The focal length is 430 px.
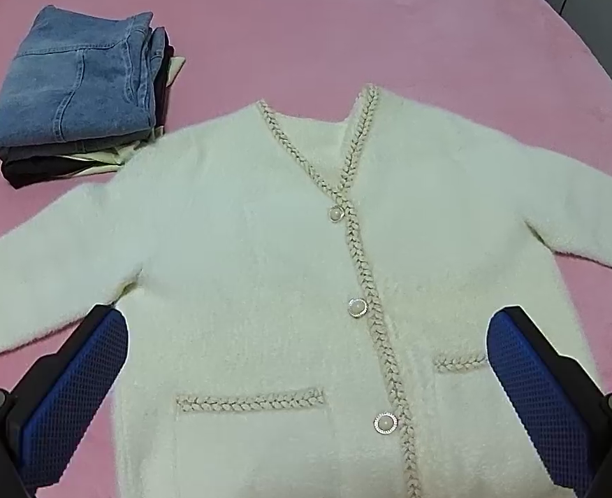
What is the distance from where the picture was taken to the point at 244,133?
58.4 centimetres

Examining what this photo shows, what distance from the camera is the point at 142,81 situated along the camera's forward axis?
22.16 inches

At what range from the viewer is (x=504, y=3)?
0.799 m

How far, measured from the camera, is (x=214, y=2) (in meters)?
0.767

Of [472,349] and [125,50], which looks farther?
[125,50]

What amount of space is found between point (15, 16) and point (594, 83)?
136.3 centimetres

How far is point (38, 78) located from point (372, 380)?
0.637 m

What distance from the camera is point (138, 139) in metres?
0.556

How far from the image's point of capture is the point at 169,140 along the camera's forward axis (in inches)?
22.44

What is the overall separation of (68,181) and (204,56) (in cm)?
32.2

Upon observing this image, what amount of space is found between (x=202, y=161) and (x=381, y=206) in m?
0.247

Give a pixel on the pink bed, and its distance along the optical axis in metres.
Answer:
(277, 15), 0.744 metres

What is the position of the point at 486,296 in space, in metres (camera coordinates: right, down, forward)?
(0.213, 0.061, 0.477)

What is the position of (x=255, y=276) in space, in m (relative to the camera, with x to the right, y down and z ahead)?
(-0.058, 0.032, 0.489)

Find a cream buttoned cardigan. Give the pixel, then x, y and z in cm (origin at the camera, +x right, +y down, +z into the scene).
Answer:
(277, 274), at (-3.2, 3.0, 49.3)

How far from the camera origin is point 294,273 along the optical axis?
1.621ft

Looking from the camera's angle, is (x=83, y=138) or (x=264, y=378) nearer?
(x=264, y=378)

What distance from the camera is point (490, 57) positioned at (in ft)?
2.298

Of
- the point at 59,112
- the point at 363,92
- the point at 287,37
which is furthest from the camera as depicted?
the point at 287,37
